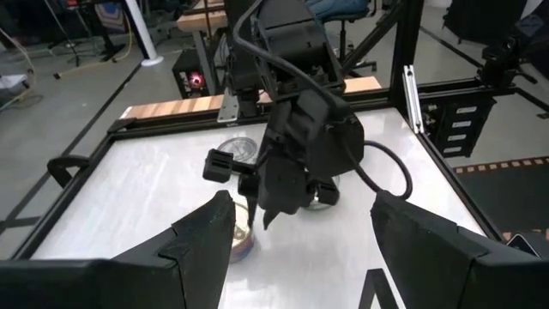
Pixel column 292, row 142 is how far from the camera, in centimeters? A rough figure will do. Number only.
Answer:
30
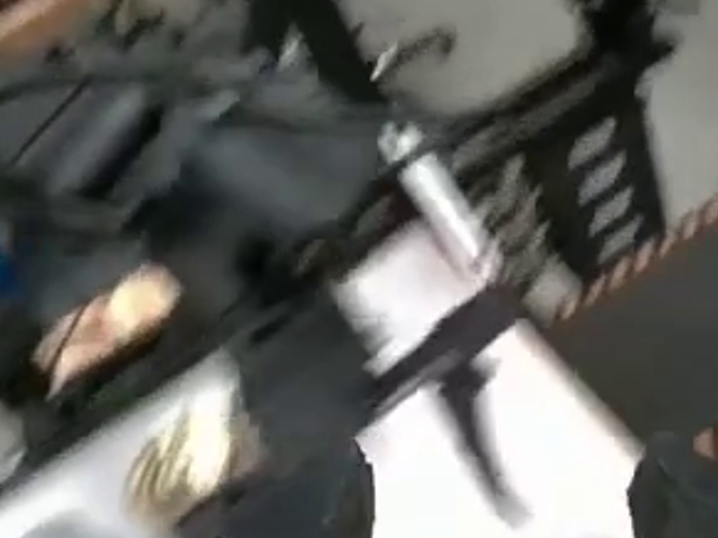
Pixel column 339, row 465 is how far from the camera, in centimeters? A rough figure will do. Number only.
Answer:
9
